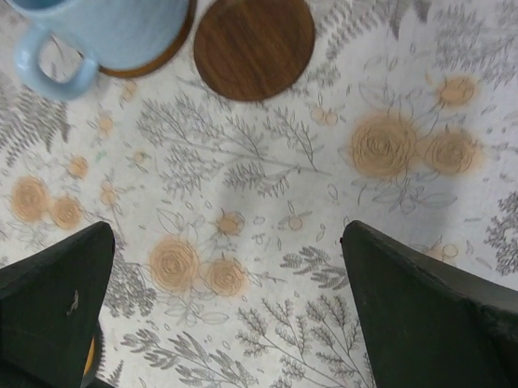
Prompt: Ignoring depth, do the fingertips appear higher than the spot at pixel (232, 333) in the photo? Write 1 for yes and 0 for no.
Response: 1.

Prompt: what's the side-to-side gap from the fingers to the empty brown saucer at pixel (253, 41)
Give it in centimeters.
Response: That's 1.8 centimeters to the right.

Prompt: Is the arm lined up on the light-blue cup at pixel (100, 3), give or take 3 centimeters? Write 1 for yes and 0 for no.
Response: 0

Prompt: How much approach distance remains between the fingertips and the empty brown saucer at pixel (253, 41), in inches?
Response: 7.2 inches.

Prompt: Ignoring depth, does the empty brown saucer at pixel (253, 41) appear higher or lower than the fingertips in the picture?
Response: In the picture, the empty brown saucer at pixel (253, 41) appears higher than the fingertips.

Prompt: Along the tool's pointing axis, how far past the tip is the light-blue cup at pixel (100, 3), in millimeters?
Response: 149 millimeters or so.

